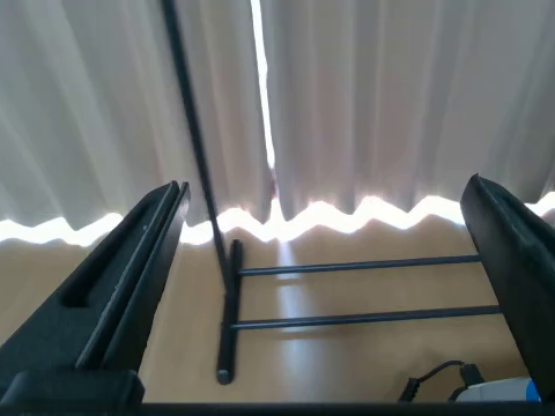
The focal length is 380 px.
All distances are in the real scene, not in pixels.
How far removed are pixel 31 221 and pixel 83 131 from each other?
0.400m

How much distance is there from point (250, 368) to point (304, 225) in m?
0.450

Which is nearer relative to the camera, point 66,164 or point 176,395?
point 176,395

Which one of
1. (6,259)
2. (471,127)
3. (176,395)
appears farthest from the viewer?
(6,259)

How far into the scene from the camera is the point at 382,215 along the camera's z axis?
44.32 inches

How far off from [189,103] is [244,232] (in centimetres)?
57.8

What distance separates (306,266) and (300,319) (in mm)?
161

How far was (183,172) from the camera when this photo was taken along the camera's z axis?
1.028 m

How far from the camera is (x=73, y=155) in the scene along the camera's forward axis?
104.0 centimetres

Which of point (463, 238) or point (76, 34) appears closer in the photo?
point (76, 34)

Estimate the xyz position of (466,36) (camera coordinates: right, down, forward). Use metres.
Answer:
(0.424, -0.386, 0.818)

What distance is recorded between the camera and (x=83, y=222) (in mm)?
1175

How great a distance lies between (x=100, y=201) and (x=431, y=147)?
3.199ft

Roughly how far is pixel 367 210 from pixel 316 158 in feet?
0.784

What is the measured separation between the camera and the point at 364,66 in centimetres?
84.7

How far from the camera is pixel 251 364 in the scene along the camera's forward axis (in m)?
0.825

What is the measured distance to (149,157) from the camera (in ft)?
3.445

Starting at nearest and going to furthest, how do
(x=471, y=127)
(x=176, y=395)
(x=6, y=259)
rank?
(x=176, y=395) → (x=471, y=127) → (x=6, y=259)

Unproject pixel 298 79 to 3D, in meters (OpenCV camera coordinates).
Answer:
(0.050, -0.305, 0.885)

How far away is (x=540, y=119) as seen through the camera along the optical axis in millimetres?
936

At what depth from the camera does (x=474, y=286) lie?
36.35 inches

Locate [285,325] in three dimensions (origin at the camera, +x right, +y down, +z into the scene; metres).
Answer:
(0.017, 0.277, 0.888)
